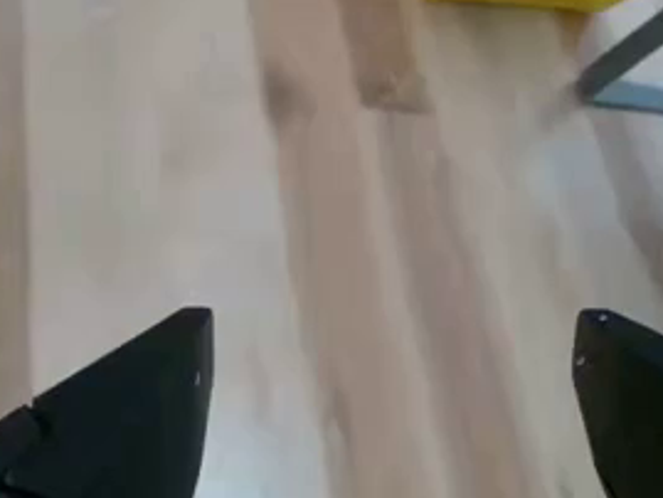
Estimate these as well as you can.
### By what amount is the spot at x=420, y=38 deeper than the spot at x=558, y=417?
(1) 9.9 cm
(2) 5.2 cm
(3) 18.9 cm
(2)

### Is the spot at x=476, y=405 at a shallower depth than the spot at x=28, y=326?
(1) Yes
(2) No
(2)

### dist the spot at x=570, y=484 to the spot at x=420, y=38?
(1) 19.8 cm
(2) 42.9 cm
(1)

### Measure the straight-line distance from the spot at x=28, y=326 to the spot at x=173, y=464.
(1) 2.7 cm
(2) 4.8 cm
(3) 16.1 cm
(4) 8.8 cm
(3)

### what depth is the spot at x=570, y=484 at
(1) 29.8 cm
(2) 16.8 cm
(1)

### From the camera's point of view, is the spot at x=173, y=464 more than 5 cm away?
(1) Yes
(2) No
(1)

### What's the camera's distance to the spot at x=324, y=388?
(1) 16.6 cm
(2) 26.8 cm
(2)

